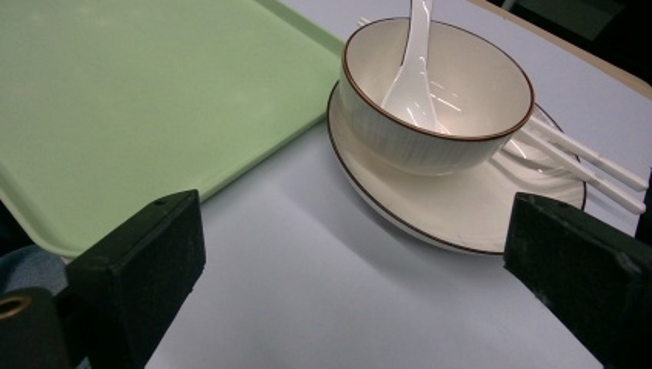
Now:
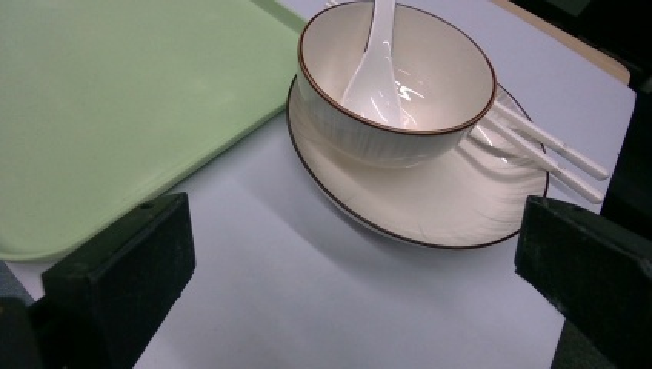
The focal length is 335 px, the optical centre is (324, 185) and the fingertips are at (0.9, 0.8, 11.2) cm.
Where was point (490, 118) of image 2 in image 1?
[525, 130]
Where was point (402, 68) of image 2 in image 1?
[437, 82]
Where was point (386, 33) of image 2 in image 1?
[422, 49]
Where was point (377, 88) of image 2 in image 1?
[413, 99]
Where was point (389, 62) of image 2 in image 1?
[425, 76]
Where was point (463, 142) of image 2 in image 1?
[497, 154]
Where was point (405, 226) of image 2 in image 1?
[444, 232]
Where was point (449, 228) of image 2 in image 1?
[488, 235]
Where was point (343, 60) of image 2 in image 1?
[380, 74]
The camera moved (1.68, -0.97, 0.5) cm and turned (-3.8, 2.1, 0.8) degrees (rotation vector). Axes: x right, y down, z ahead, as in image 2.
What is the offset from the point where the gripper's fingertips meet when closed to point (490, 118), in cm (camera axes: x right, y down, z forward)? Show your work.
In image 1: (525, 130)
Lens distortion: small
Corrected for the turn = (525, 130) rotated by (3.8, -2.1, -0.8) degrees = (510, 106)
Parallax in x = 510 - 490 = 20 px
Pixels from centre = 510 - 324 = 186 px
Depth = (focal length * move right - pixels from centre * move ahead) / parallax = (335 * 1.68 - 186 * 0.5) / 20 = (562.8 - 93) / 20 = 469.8 / 20 = 23.5 cm
Right of the camera = (x - centre x) * depth / focal length = (490 - 324) * 23.5 / 335 = 11.6 cm
Down from the camera = (y - centre y) * depth / focal length = (118 - 185) * 23.5 / 335 = -4.7 cm
Offset = (right, down, depth) - fingertips = (11.6, -4.7, 23.5) - (0.9, 0.8, 11.2) = (10.7, -5.5, 12.3) cm
Is that point where the fingertips would close? no
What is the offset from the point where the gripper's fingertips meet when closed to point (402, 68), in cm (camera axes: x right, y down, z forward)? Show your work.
In image 1: (437, 82)
Lens distortion: small
Corrected for the turn = (437, 82) rotated by (3.8, -2.1, -0.8) degrees = (424, 57)
Parallax in x = 424 - 402 = 22 px
Pixels from centre = 424 - 324 = 100 px
Depth = (focal length * move right - pixels from centre * move ahead) / parallax = (335 * 1.68 - 100 * 0.5) / 22 = (562.8 - 50) / 22 = 512.8 / 22 = 23.3 cm
Right of the camera = (x - centre x) * depth / focal length = (402 - 324) * 23.3 / 335 = 5.4 cm
Down from the camera = (y - centre y) * depth / focal length = (68 - 185) * 23.3 / 335 = -8.1 cm
Offset = (right, down, depth) - fingertips = (5.4, -8.1, 23.3) - (0.9, 0.8, 11.2) = (4.5, -8.9, 12.1) cm
Is that point where the fingertips would close? no
